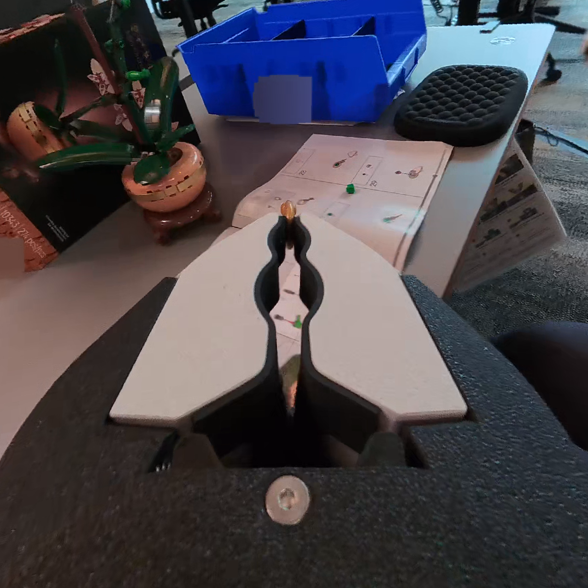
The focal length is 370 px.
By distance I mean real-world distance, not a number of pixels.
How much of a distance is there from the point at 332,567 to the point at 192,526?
18 millimetres

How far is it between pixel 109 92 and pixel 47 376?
28.8 centimetres

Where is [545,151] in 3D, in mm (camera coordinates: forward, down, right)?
(1399, -572, 985)

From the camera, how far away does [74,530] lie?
52 millimetres

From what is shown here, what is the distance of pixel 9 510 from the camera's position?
0.188 feet

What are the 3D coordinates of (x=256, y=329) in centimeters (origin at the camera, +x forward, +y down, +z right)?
(8.2, 0.7, -0.8)

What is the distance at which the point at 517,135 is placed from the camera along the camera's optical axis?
744 millimetres

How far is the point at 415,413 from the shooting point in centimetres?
6.8

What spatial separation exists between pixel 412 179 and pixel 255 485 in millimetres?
371

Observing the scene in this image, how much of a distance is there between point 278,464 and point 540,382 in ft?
0.99

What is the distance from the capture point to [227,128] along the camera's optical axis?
1.707 ft

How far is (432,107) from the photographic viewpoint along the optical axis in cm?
42.0

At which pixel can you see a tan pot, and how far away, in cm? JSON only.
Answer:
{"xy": [169, 181], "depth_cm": 32.4}

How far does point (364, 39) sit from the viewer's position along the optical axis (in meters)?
0.36

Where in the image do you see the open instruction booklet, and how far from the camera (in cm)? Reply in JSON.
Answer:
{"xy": [353, 183], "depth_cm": 38.3}

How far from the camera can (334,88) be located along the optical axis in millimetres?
419

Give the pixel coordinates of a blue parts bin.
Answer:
(305, 68)
